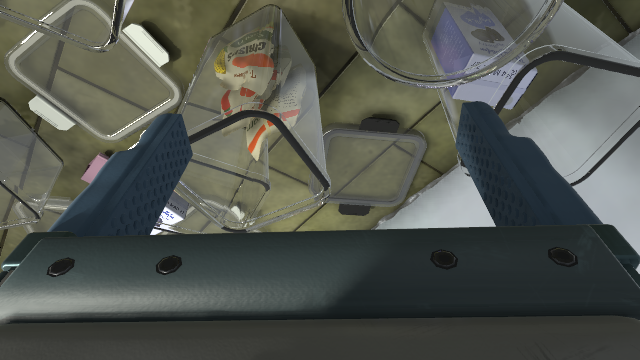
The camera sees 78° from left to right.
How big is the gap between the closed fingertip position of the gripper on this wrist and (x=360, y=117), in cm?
23.7

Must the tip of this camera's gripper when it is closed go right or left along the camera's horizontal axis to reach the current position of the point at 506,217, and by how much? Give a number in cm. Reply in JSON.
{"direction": "right", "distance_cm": 5.4}

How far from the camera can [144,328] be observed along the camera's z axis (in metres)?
0.062

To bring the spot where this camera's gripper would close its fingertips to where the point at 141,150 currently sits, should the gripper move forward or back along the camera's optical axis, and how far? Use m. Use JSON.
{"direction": "back", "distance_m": 0.028}

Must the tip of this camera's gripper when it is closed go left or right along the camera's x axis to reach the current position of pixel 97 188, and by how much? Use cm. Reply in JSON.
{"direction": "left", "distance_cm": 6.7}

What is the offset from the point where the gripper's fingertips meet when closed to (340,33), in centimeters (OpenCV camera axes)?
(1.7, -10.1, 16.7)

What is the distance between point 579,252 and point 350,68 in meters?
0.305

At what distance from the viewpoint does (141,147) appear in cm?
13.6

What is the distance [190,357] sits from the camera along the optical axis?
0.057m

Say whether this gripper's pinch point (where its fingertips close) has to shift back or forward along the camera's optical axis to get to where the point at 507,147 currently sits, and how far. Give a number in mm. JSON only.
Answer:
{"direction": "back", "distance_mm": 39}

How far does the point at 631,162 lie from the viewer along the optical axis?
29.8 centimetres

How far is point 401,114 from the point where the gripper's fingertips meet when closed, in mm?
246

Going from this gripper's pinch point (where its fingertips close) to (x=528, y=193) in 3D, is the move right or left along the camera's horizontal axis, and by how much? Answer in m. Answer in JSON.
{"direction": "right", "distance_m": 0.055}

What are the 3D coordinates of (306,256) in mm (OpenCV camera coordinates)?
(-3, 14, 73)

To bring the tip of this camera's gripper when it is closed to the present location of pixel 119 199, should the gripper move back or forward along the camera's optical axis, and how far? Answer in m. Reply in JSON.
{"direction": "back", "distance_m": 0.049}

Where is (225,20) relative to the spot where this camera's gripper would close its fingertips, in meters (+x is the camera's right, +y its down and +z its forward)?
(-0.077, -0.108, 0.156)

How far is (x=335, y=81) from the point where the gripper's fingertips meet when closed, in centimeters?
21.2

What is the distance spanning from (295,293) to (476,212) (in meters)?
0.368

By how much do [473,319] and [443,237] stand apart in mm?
18

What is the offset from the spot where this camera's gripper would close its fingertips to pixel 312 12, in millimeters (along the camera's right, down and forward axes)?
(-6, -113, 153)
